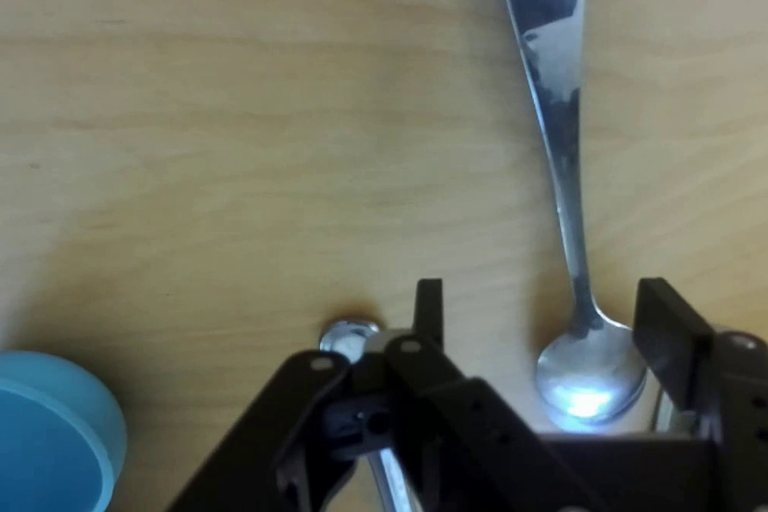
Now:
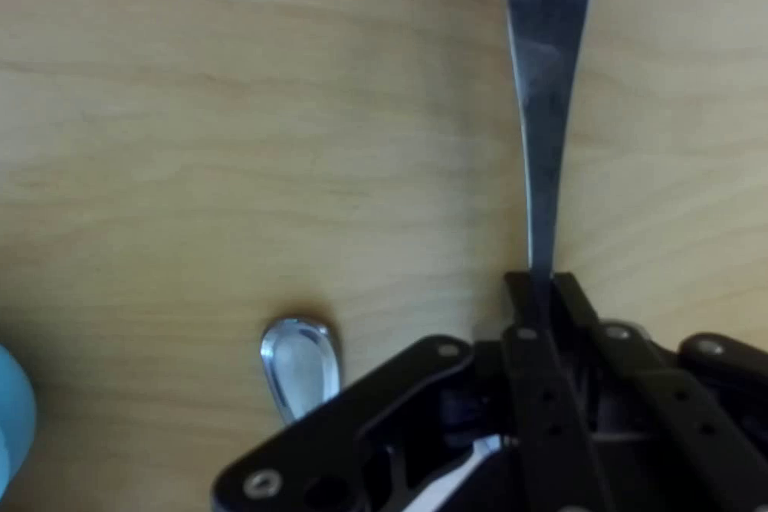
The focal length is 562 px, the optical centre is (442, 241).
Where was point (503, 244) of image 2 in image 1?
[533, 233]
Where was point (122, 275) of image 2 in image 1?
[189, 298]
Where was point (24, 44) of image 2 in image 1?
[83, 103]
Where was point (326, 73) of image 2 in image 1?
[358, 98]
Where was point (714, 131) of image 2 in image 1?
[717, 112]
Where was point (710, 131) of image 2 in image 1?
[713, 112]
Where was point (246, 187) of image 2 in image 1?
[294, 208]
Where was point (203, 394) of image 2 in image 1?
hidden
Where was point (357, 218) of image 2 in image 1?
[397, 225]
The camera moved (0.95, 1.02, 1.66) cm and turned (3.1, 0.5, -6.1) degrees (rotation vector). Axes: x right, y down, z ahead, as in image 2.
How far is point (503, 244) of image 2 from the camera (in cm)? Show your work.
Match in image 1: (533, 233)
Lens distortion: small
Without the rotation = (533, 233) rotated by (-3.1, -0.5, 6.1) degrees = (527, 273)
Shift in y = 273 − 244 = 29 px
Pixels from centre = 273 − 241 = 32 px
Depth = (focal length × move down − pixels from centre × move ahead) / shift = (562 × 1.02 − 32 × 1.66) / 29 = (573.24 − 53.12) / 29 = 520.12 / 29 = 17.9 cm
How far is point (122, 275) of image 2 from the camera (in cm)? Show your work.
Match in image 1: (189, 298)
Lens distortion: small
Without the rotation = (189, 298) rotated by (-3.1, -0.5, 6.1) degrees = (175, 301)
Shift in x = 175 − 122 = 53 px
Pixels from centre = 175 − 442 = -267 px
Depth = (focal length × move right − pixels from centre × move ahead) / shift = (562 × 0.95 − (-267) × 1.66) / 53 = (533.9 − (-443.22)) / 53 = 977.12 / 53 = 18.4 cm
